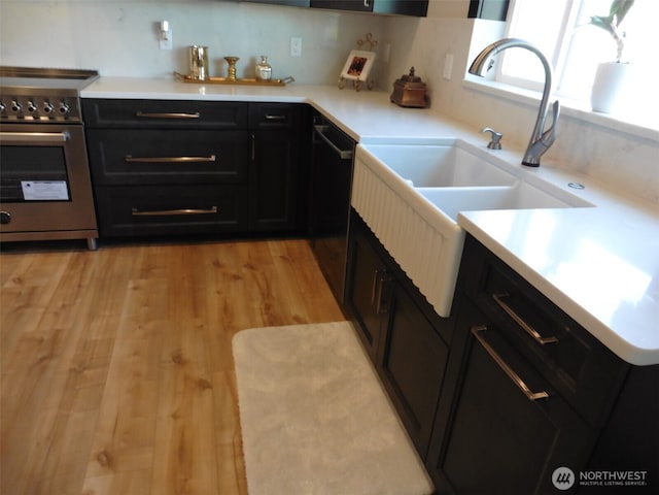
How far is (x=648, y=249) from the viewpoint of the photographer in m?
1.07

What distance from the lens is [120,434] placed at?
1.60m

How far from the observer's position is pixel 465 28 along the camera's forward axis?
2.30 metres

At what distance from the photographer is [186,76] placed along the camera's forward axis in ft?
9.63

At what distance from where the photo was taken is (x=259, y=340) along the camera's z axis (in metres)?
2.09

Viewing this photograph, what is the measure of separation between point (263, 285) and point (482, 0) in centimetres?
170

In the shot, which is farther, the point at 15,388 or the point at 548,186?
the point at 15,388

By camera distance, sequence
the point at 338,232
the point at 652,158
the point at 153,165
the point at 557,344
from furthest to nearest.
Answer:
1. the point at 153,165
2. the point at 338,232
3. the point at 652,158
4. the point at 557,344

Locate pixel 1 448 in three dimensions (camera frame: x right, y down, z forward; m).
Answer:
(-1.03, 0.63, 1.53)

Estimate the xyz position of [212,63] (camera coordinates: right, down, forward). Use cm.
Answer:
(-73, -115, 305)

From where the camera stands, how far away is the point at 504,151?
1839 mm

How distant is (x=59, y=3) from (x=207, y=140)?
1139 mm

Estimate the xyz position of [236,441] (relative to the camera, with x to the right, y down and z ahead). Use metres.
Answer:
(-0.31, 0.64, 1.60)

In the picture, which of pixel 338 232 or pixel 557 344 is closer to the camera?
pixel 557 344

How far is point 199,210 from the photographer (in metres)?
2.83

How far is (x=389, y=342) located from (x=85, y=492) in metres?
1.03

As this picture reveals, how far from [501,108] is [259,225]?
1536 mm

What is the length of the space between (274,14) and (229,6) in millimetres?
279

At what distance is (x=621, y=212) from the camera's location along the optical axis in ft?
4.23

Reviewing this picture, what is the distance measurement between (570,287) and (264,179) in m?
2.20

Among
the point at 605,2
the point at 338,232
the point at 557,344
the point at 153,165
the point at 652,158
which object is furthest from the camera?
the point at 153,165

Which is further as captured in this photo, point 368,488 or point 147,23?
point 147,23

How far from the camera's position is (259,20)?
9.89 feet
